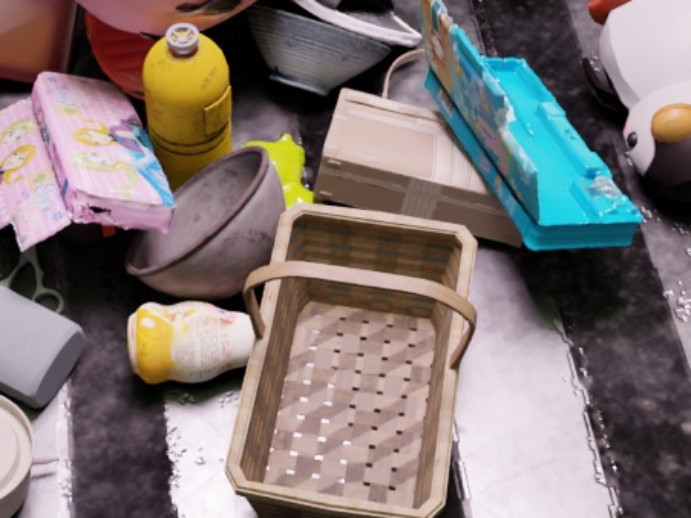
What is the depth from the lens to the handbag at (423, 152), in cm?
120.3
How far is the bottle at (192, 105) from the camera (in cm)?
115.6
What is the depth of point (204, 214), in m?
1.079
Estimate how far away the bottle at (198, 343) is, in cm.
107.9
